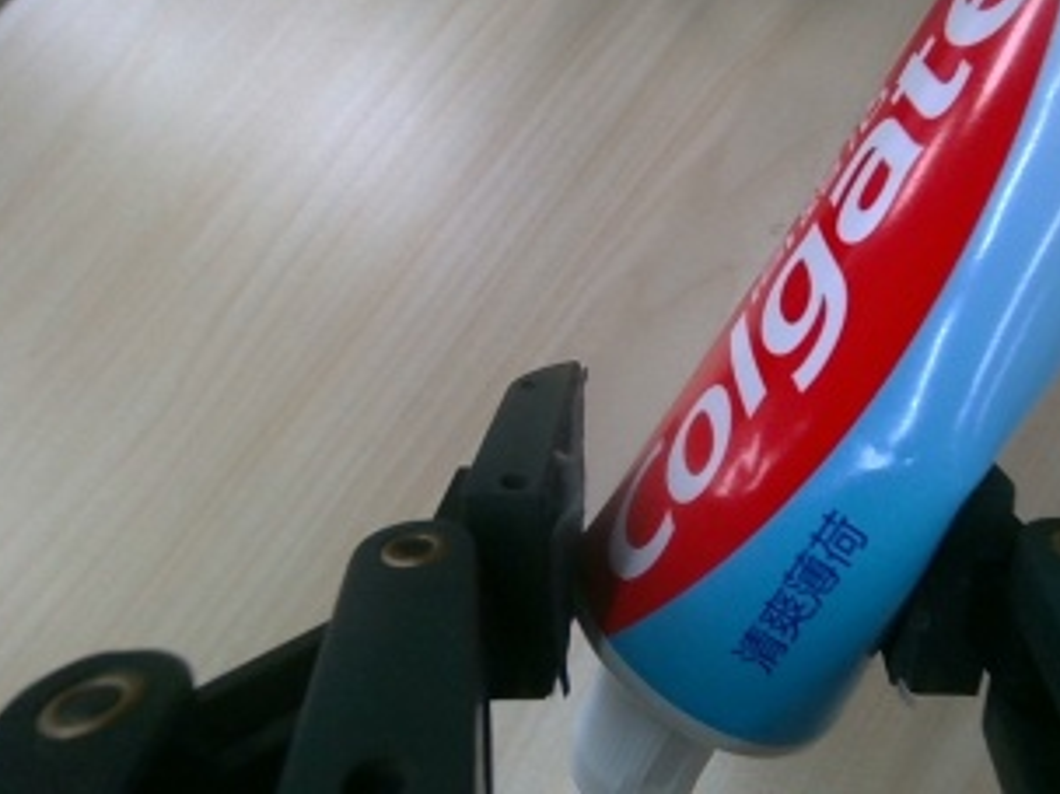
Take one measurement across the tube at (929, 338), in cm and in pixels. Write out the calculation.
Physical span ≈ 2.6 cm
Endpoints: (788, 236), (1026, 409)
Span in the image = √((1026 − 788)² + (409 − 236)²) = 294 px
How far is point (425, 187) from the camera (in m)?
0.223
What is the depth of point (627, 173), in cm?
20.4
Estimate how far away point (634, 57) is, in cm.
21.9
